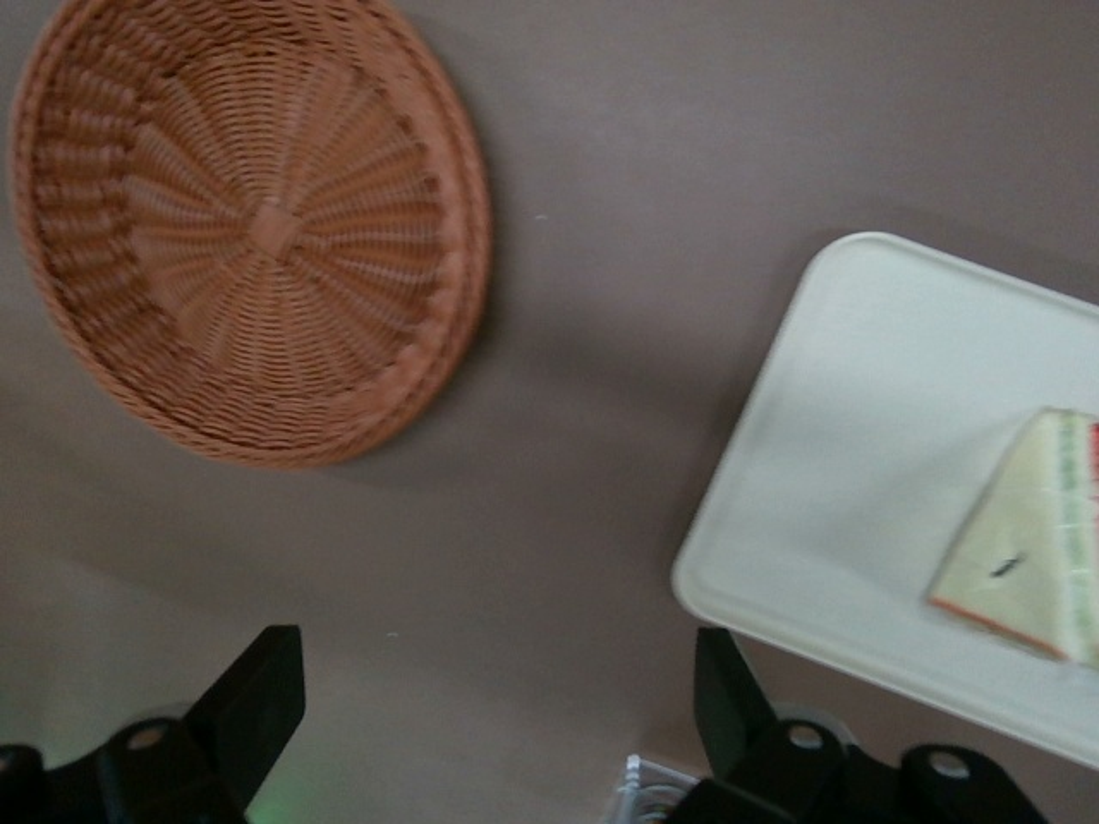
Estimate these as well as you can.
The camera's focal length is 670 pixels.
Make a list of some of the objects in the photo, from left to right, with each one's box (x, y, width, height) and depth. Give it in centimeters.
- brown wicker basket: [12, 0, 479, 467], 42.0 cm
- white plastic tray: [673, 233, 426, 534], 39.2 cm

